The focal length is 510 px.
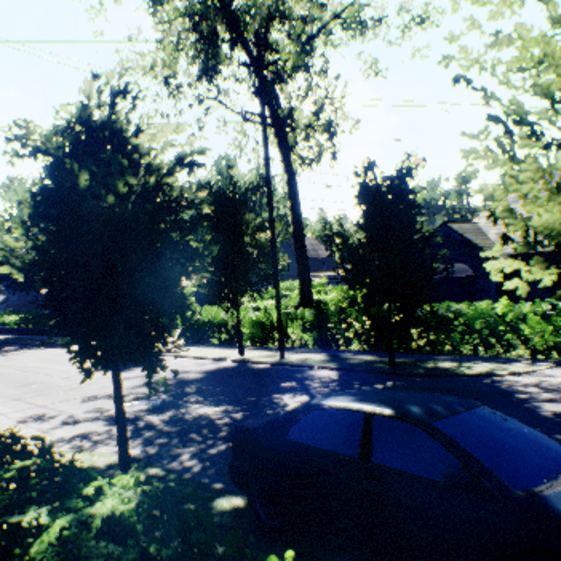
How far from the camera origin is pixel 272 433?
6066mm

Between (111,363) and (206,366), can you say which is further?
(206,366)

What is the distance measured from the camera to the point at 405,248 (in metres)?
15.5

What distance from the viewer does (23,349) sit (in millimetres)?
32607

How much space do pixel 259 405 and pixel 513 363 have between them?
788 cm

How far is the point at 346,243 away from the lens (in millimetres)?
15844

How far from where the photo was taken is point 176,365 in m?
20.6

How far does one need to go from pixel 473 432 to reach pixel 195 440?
21.4 ft

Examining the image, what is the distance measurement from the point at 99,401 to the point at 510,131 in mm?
13673

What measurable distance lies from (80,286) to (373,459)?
5.03 meters

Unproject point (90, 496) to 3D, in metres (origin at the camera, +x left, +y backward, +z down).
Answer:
(1.40, -3.53, 1.58)

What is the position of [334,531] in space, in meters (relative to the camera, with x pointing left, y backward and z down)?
(-0.57, -5.30, 2.68)

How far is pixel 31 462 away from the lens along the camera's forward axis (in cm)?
336

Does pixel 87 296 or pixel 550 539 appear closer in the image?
pixel 550 539

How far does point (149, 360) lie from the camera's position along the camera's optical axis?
28.8ft

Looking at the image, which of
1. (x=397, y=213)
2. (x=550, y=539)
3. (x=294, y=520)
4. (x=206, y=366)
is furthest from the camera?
(x=206, y=366)

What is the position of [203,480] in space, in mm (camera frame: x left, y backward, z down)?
(1201, -7631, 3110)

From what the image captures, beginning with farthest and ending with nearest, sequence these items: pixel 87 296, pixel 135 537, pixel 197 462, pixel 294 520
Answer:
pixel 197 462 → pixel 87 296 → pixel 294 520 → pixel 135 537

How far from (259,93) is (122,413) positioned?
1444 cm

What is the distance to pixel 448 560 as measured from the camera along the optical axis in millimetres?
4410

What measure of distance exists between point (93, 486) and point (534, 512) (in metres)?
3.40

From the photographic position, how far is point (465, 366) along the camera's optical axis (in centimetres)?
1547
